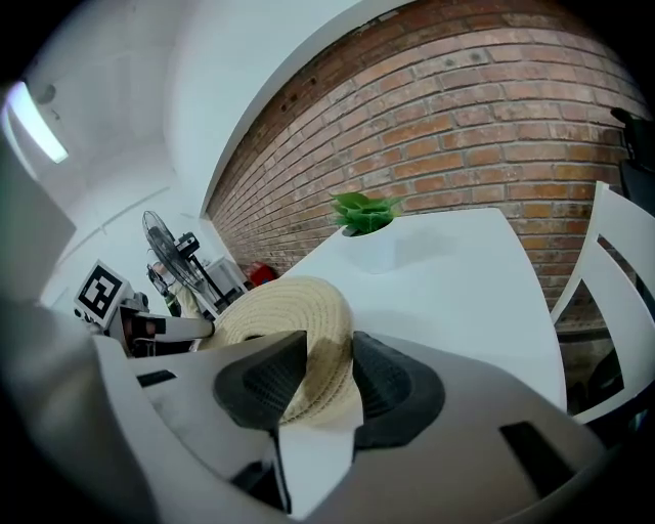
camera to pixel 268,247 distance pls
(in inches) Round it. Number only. 53
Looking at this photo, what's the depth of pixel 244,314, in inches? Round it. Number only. 7
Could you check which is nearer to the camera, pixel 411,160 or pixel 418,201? pixel 411,160
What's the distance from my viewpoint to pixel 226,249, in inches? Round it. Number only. 92
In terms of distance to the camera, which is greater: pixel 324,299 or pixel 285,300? pixel 285,300
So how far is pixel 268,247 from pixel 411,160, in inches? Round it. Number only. 49
